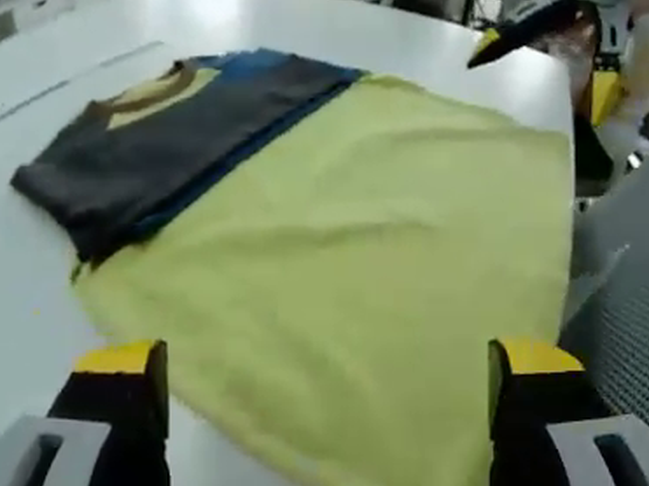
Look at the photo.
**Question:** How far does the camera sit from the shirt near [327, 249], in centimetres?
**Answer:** 21.5 cm from the camera.

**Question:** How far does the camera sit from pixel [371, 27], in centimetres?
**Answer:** 53.8 cm from the camera.

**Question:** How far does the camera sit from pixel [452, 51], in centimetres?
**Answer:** 47.8 cm from the camera.

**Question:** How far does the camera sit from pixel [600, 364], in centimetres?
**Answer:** 15.5 cm from the camera.

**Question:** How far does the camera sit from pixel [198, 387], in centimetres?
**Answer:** 15.7 cm from the camera.

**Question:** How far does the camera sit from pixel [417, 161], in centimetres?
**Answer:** 27.7 cm from the camera.

